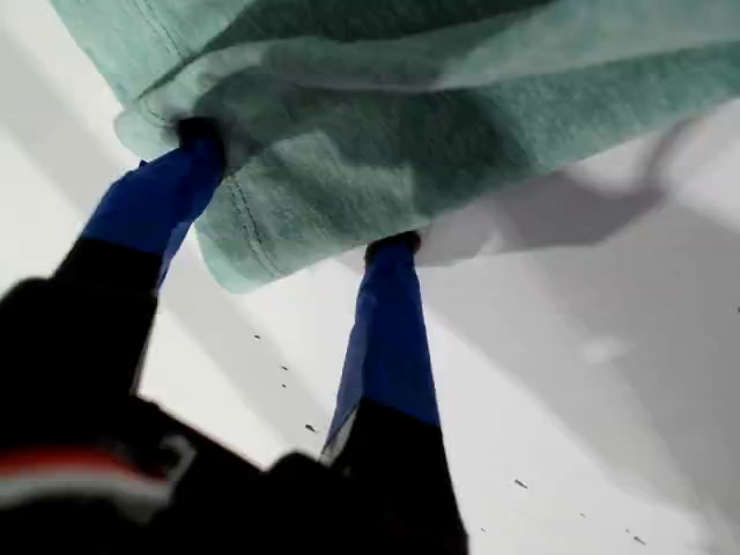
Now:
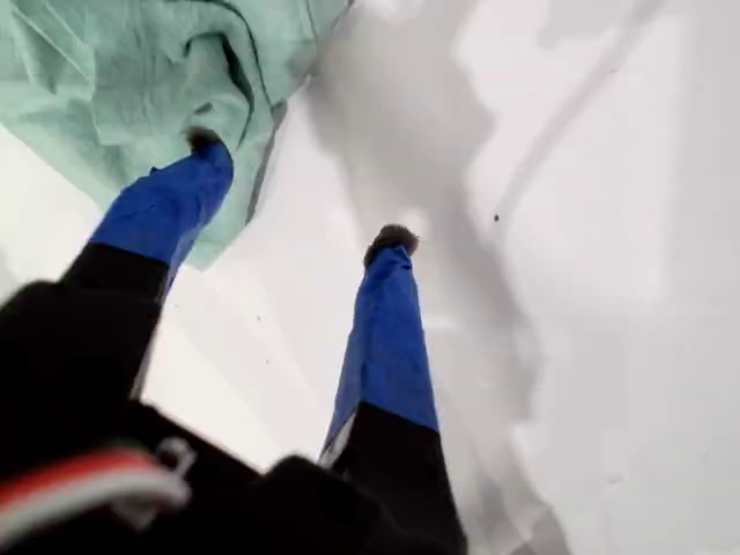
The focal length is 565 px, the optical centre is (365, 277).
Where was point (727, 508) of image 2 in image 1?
out of view
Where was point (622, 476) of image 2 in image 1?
out of view
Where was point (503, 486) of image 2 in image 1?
out of view
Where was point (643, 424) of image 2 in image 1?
out of view
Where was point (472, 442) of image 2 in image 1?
out of view
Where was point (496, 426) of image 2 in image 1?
out of view
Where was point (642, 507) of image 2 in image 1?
out of view
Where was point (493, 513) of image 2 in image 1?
out of view
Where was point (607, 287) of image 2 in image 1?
out of view
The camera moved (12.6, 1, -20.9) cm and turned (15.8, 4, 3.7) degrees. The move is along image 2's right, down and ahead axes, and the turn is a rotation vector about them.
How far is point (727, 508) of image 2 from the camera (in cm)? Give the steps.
In image 1: out of view, so can't triangulate
Depth by eye ≈ 24.0 cm
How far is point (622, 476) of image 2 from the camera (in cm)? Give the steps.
In image 1: out of view, so can't triangulate
Depth by eye ≈ 25.4 cm
